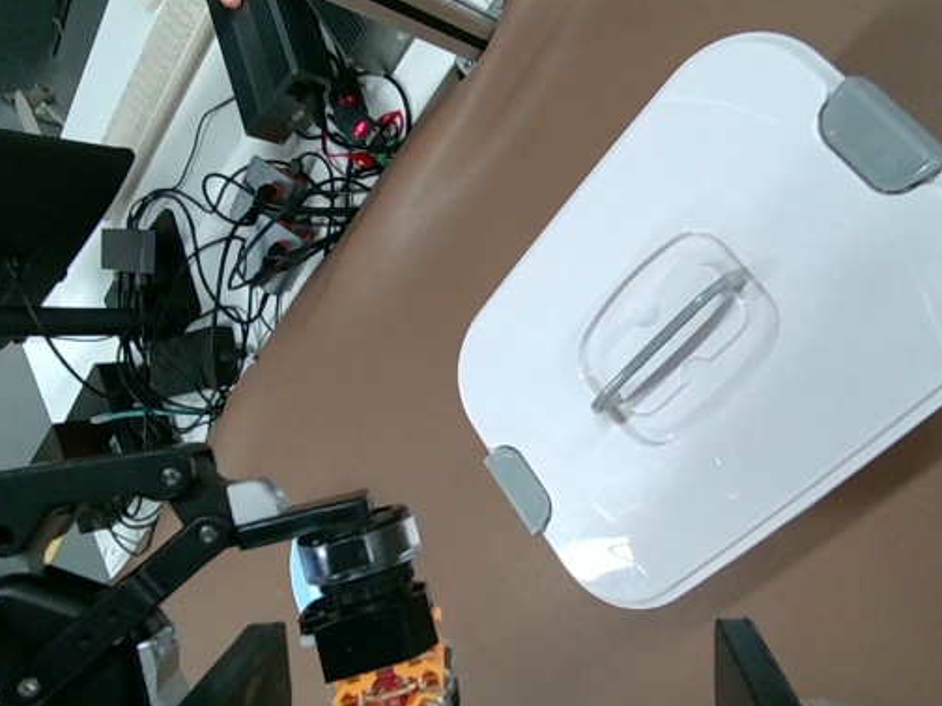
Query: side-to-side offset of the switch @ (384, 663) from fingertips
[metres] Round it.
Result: Left: 0.03 metres.
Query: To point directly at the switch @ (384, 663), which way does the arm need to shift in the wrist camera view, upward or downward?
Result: Down.
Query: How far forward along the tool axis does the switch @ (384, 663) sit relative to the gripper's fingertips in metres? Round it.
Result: About 0.02 metres.
